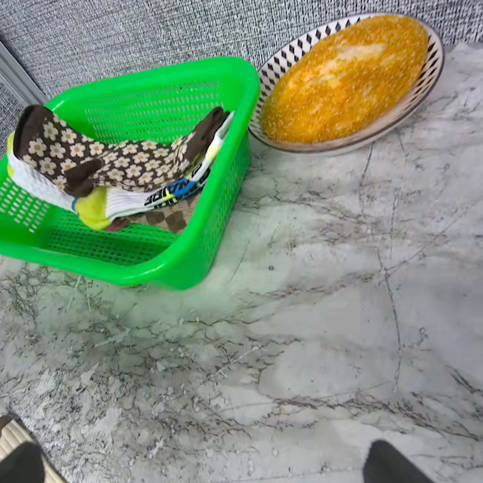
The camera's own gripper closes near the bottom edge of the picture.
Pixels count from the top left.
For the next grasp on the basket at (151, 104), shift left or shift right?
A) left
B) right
A
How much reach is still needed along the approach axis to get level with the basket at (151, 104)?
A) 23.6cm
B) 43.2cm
B
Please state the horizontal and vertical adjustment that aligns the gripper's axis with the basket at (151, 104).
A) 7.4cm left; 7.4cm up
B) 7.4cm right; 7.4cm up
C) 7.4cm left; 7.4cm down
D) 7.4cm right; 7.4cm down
A
